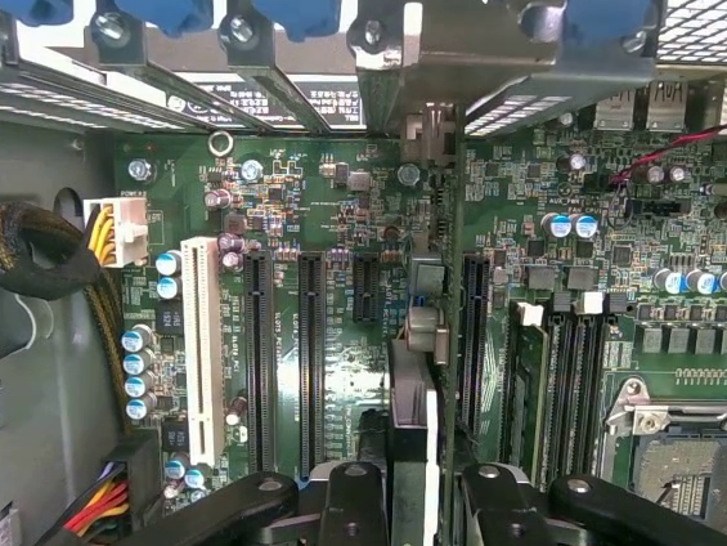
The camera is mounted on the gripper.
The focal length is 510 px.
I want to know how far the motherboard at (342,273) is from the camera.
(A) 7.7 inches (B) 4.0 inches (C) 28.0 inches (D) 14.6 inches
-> (A)
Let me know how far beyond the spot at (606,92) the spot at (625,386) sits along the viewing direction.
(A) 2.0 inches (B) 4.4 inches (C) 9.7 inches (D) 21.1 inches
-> (B)
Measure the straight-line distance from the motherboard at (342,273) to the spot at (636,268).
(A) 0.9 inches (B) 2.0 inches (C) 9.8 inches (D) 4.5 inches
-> (D)
